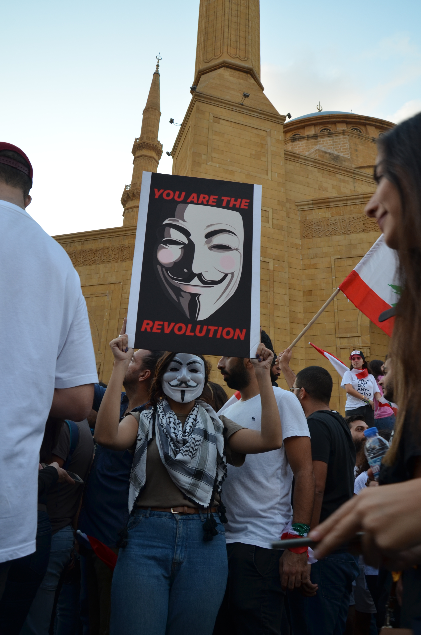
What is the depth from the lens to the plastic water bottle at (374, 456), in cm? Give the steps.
Opposite edges: (374, 427), (377, 480)
Real size across the view ≈ 17.8 cm
Apparent size = √((377 − 374)² + (480 − 427)²) = 53 px
Focal length ≈ 470 px
Depth = focal length × real size / apparent size = 470 × 17.8 / 53 = 157.8 cm
